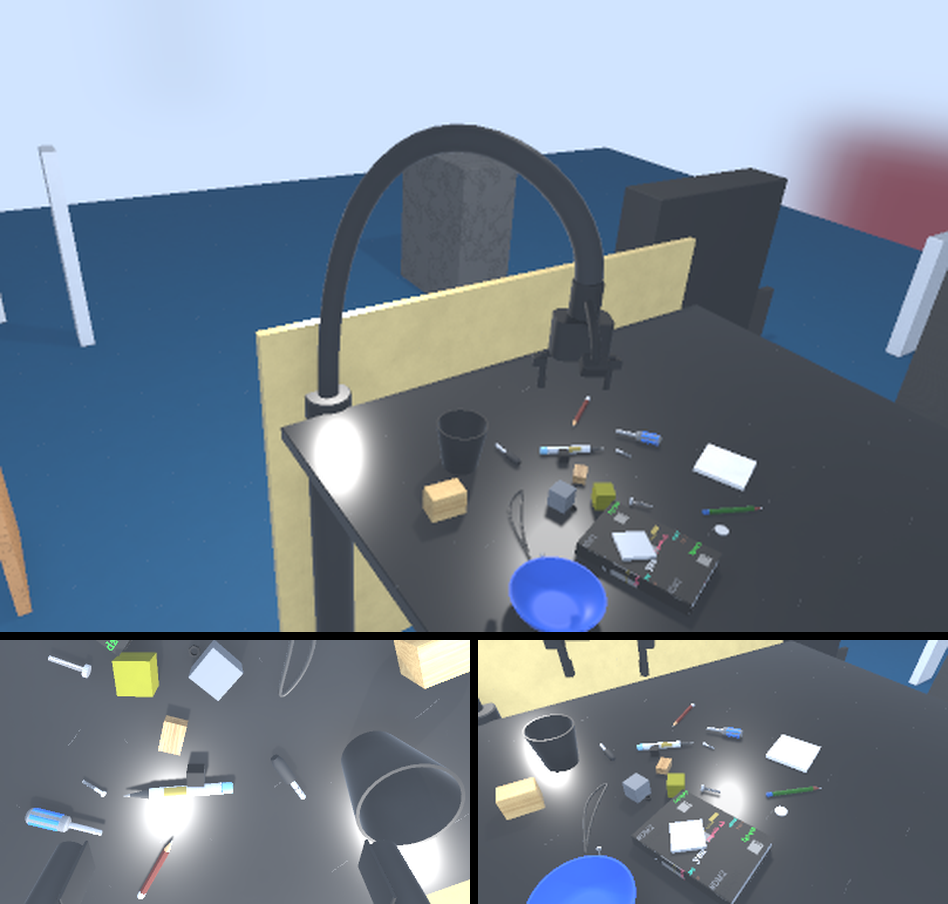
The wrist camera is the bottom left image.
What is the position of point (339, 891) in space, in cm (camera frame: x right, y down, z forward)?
(14.1, 16.1, 47.9)

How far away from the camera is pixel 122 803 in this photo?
38.6 centimetres

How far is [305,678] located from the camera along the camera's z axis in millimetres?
311

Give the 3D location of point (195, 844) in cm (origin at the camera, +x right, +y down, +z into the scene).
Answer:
(-5.0, 8.9, 42.4)

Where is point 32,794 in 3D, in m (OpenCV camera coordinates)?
(-0.230, 0.025, 0.376)

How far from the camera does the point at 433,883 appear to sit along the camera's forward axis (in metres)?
0.474

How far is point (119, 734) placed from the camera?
338mm

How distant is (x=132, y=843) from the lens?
42.1 cm

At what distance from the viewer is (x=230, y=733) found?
34.1 cm

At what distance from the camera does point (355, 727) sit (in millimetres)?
341

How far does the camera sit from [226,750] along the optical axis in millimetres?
352

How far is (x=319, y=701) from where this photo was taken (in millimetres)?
324
